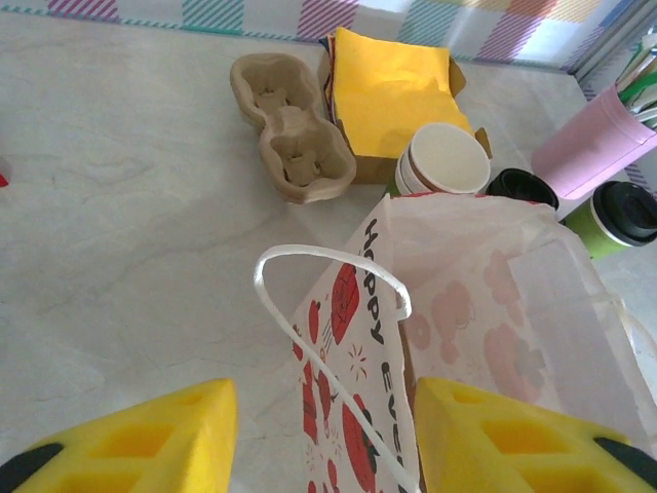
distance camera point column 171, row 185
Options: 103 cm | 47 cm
47 cm

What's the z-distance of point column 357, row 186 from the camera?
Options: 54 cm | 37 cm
54 cm

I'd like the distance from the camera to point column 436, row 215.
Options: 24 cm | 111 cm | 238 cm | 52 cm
24 cm

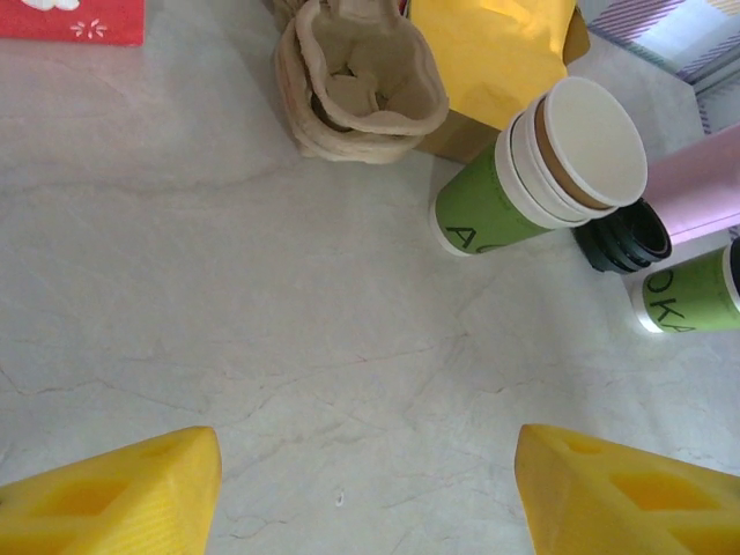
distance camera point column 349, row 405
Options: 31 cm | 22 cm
31 cm

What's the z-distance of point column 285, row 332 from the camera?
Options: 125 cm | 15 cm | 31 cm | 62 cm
31 cm

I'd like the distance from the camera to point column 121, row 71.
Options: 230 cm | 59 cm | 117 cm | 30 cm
30 cm

